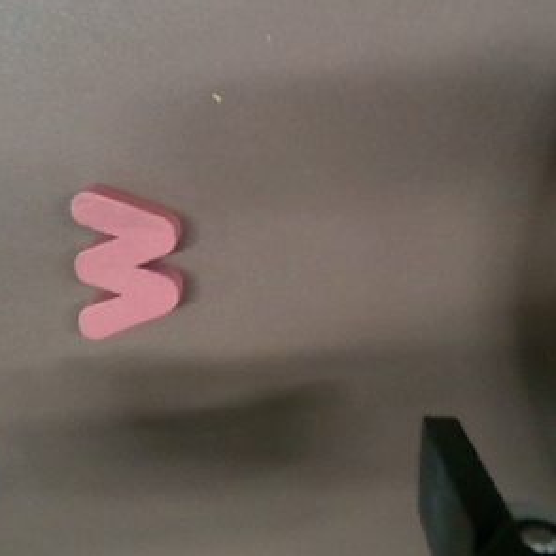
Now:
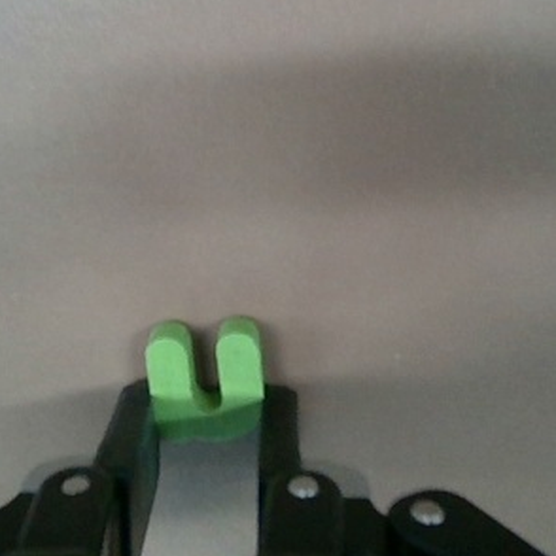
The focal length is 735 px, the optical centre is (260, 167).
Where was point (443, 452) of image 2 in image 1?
out of view
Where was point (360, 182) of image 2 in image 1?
[241, 513]
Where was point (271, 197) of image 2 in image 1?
[175, 526]
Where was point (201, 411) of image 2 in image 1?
out of view
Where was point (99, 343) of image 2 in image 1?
out of view
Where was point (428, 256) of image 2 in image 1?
out of view
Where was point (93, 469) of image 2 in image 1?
on the gripper
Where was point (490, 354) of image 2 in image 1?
out of view
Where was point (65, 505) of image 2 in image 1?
on the gripper
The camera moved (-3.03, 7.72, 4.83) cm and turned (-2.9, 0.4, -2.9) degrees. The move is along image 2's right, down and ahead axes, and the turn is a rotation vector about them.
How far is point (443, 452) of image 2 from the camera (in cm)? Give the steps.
In image 1: out of view, so can't triangulate
Estimated depth: about 15.9 cm
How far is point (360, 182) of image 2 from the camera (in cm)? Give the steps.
In image 1: (241, 513)
Lens distortion: small
Corrected for the turn = (241, 513) rotated by (2.9, -0.4, 2.9) degrees = (220, 467)
Shift in y = 467 - 182 = 285 px
Pixels from centre = 467 - 167 = 300 px
Depth = (focal length * move down - pixels from centre * move ahead) / shift = (735 * 7.72 - 300 * 4.83) / 285 = (5674.2 - 1449) / 285 = 4225.2 / 285 = 14.8 cm
